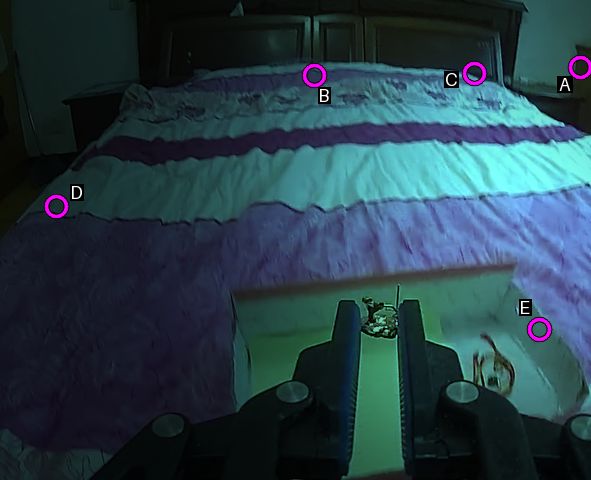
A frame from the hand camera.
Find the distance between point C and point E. Roughly 1855mm.
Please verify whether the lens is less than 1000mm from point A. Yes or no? No.
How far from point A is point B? Roughly 1684mm.
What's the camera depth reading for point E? Roughly 325mm.
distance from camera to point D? Roughly 649mm.
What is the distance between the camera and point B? Roughly 1484mm.
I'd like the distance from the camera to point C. Roughly 1778mm.
